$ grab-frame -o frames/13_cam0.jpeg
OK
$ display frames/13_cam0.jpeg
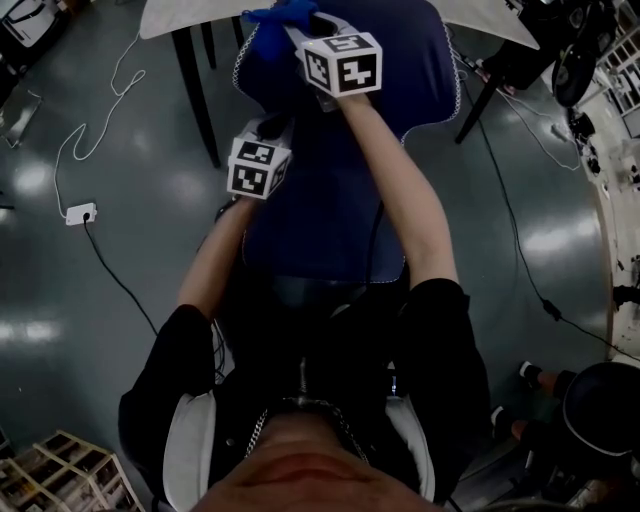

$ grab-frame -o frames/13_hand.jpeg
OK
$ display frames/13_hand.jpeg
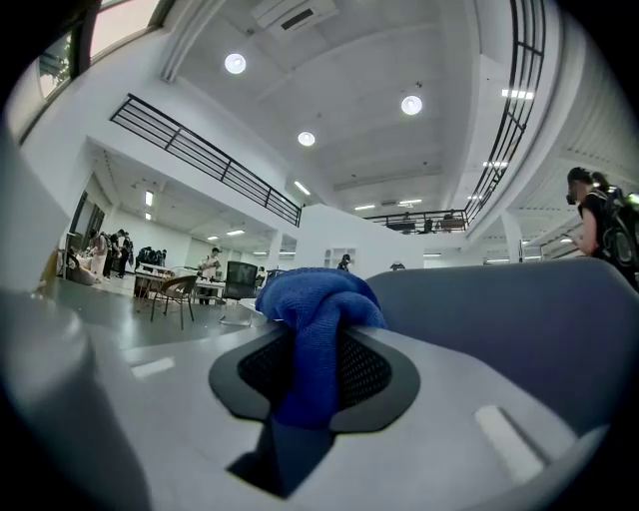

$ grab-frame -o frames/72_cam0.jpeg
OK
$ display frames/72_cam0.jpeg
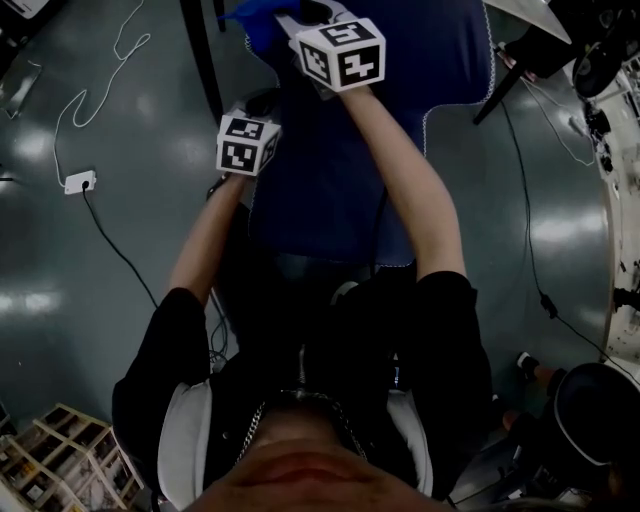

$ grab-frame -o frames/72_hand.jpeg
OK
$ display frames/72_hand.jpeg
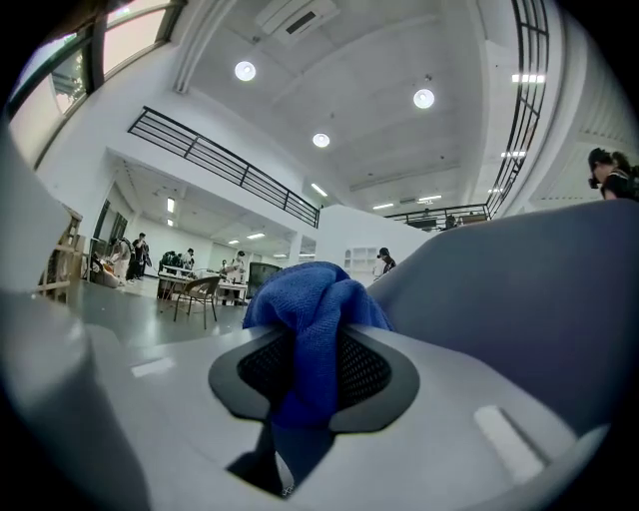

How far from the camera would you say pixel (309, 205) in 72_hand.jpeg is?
5.52 m
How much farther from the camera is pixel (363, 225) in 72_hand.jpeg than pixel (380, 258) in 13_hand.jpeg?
0.62 m
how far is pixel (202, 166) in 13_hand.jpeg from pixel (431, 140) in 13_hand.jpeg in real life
7.07 m
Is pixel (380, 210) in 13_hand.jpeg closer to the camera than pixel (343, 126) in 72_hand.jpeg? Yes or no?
no
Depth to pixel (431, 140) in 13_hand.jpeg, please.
3.82 m
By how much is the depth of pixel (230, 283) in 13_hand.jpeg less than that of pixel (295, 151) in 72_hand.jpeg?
2.64 m
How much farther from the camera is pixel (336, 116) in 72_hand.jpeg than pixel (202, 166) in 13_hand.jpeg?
1.05 m
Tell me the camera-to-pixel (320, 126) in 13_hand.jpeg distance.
4.26 m
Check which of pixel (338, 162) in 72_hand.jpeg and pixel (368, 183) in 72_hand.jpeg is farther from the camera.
pixel (368, 183) in 72_hand.jpeg
